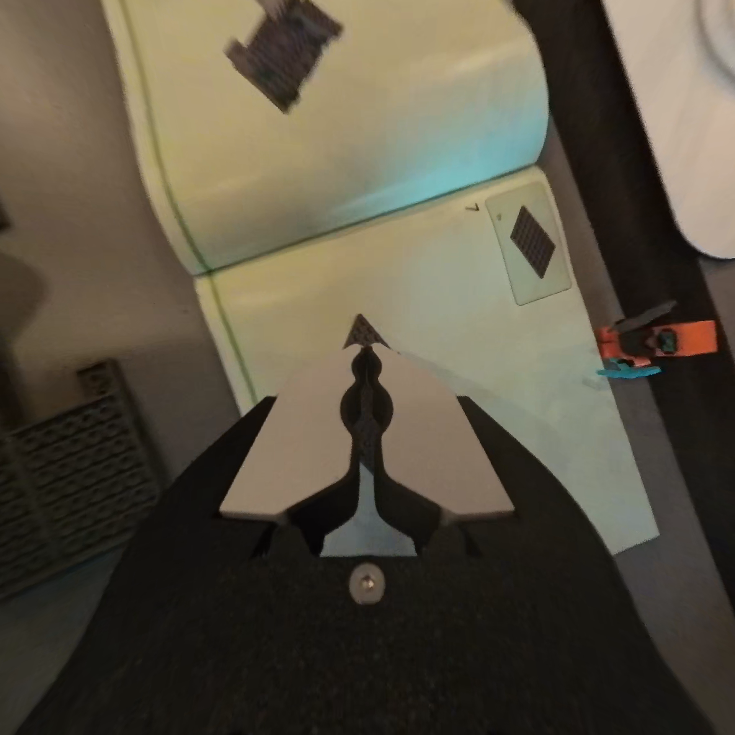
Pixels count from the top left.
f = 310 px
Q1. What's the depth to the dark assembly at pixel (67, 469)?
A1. 139 mm

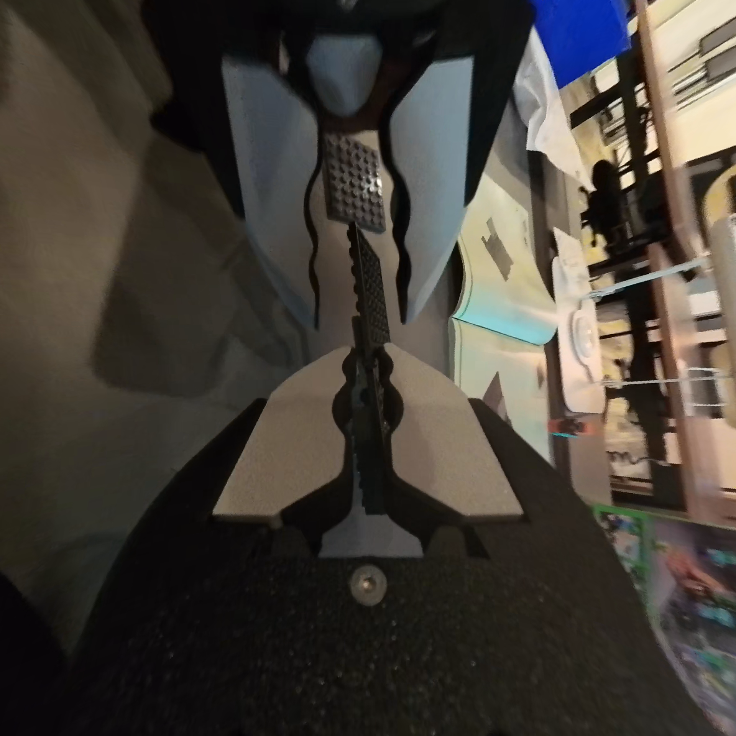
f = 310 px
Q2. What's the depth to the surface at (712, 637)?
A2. 311 mm

